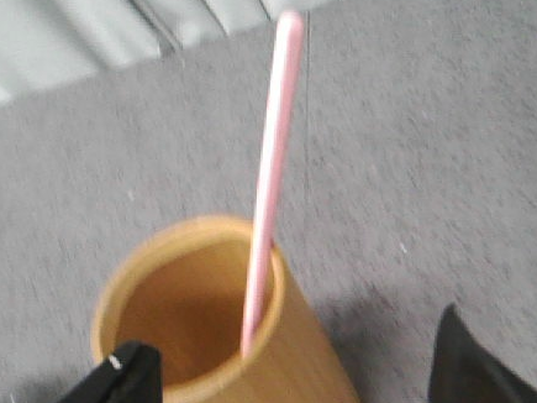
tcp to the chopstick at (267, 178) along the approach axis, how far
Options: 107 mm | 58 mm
107 mm
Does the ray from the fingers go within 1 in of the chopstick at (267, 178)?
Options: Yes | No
Yes
